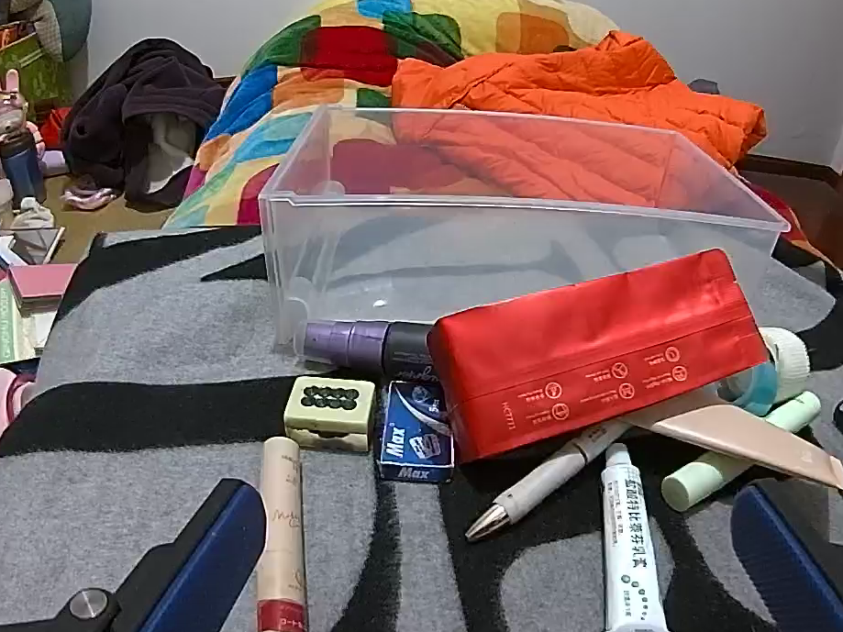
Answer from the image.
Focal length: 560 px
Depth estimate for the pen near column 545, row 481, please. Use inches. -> 7.8 inches.
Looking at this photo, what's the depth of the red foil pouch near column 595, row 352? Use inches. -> 8.3 inches.
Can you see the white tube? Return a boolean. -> True
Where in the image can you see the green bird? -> Not found.
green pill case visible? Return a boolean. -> True
